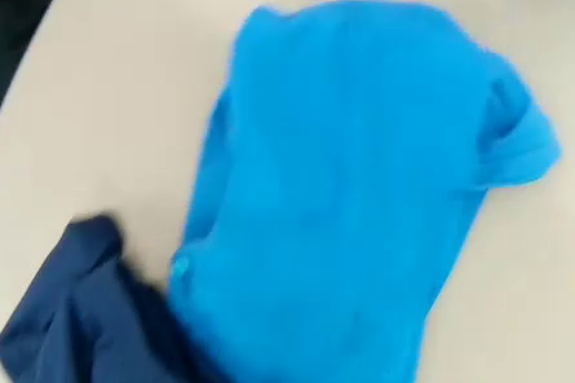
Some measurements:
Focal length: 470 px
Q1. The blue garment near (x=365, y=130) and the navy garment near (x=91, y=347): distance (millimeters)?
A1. 241 millimeters

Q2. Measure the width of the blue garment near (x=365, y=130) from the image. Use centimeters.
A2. 19.5 centimeters

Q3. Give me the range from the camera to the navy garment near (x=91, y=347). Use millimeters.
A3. 312 millimeters

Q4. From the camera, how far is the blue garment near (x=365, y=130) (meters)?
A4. 0.273 meters

